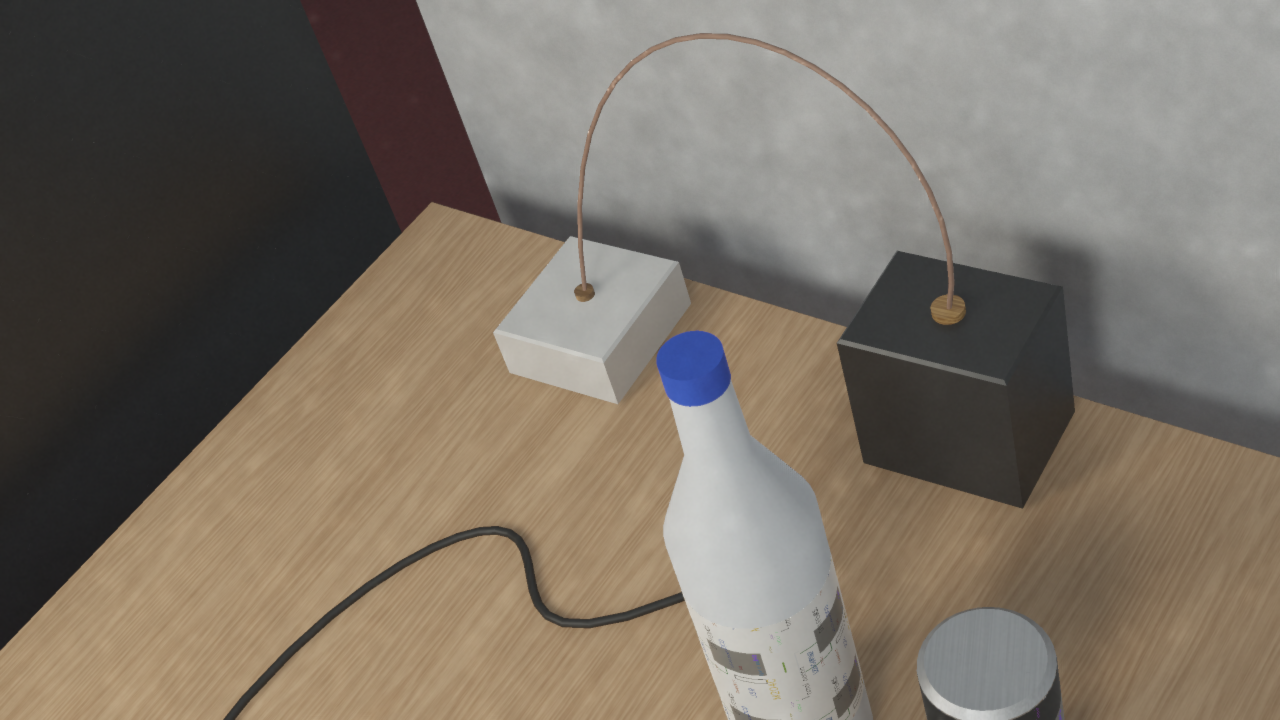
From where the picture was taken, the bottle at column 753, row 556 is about 83.7 centimetres away.
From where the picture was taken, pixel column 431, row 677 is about 108.4 centimetres away.
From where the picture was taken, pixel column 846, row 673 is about 92.7 centimetres away.
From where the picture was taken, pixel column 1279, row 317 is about 106.8 centimetres away.
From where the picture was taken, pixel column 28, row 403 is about 123.4 centimetres away.
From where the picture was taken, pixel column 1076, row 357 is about 120.1 centimetres away.
